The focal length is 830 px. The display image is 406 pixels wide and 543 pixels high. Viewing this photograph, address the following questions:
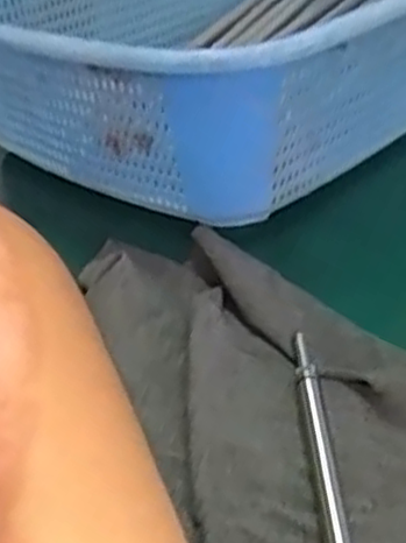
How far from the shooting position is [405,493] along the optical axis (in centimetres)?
23.9

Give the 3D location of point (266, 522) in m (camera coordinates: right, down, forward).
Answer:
(0.018, 0.071, 0.233)

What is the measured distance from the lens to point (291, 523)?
0.233 meters

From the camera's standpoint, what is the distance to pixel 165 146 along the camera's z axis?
1.174 feet

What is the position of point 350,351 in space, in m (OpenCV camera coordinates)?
(0.052, 0.028, 0.291)

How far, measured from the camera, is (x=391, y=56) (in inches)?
14.95

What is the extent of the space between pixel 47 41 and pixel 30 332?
0.165 metres

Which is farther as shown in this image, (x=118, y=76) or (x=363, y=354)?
(x=118, y=76)

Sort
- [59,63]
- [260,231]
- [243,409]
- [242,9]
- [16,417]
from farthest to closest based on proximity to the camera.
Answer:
1. [242,9]
2. [260,231]
3. [59,63]
4. [243,409]
5. [16,417]

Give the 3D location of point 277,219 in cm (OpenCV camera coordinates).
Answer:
(3.5, -2.4, 39.4)

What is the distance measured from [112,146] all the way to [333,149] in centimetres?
10.4

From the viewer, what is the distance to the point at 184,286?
0.339 metres

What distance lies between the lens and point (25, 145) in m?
0.429

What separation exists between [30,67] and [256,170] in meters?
0.111

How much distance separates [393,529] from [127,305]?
14.1 centimetres

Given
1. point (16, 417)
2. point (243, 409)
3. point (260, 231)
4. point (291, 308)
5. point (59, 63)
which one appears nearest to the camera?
point (16, 417)

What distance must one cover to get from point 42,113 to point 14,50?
34 millimetres

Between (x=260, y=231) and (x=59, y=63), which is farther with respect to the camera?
(x=260, y=231)

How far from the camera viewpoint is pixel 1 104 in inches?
16.46

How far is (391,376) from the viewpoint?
0.273m

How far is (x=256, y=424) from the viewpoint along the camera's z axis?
10.45 inches

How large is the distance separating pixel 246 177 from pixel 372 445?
14.4cm

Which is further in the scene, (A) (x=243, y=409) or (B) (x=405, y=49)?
(B) (x=405, y=49)
